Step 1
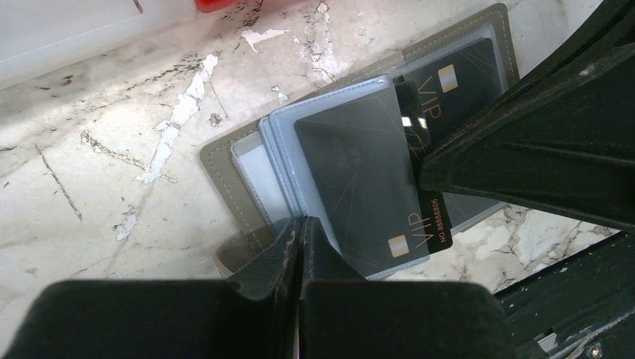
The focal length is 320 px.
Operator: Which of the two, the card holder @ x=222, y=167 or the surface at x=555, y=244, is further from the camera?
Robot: The surface at x=555, y=244.
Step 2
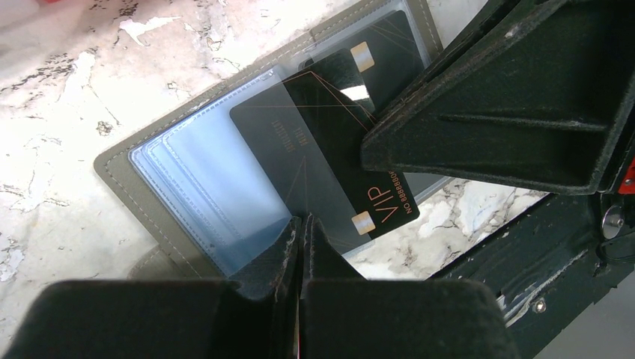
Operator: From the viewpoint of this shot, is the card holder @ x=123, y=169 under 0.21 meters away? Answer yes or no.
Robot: Yes.
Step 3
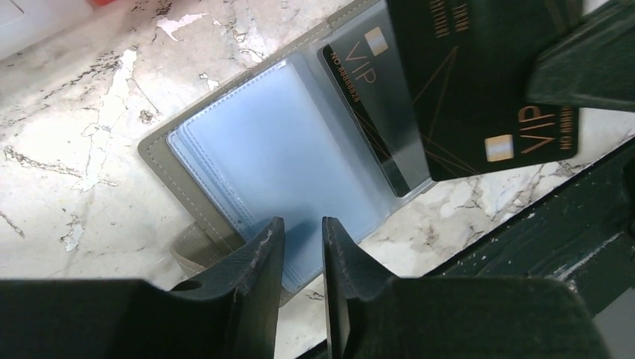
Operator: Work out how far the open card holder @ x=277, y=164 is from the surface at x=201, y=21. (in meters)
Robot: About 0.069 meters.
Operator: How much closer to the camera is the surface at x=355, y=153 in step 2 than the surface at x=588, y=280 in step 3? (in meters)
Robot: 0.107 meters.
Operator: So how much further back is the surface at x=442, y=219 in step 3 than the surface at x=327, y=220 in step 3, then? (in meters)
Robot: About 0.062 meters.
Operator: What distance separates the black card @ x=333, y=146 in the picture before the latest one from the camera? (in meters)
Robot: About 0.144 meters.
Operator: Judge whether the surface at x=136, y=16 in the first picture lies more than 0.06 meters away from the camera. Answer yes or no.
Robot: Yes.
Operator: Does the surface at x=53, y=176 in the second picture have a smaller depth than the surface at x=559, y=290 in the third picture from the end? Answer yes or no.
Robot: Yes.
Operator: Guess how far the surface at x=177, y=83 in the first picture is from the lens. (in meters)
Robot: About 0.132 meters.
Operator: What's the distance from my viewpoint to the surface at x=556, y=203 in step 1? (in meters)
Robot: About 0.121 meters.
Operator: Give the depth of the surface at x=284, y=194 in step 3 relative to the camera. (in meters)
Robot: About 0.157 meters.
